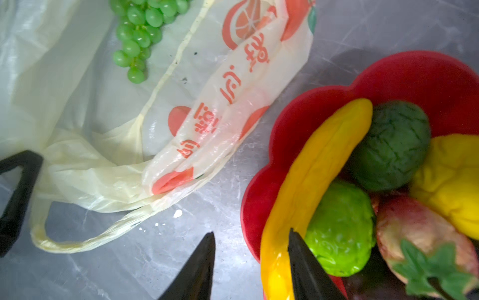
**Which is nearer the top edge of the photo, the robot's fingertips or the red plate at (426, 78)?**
The red plate at (426, 78) is closer to the top edge than the robot's fingertips.

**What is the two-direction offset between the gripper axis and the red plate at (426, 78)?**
Move 14.0cm right and 7.2cm up.

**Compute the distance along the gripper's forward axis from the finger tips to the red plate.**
It's 7.6cm.

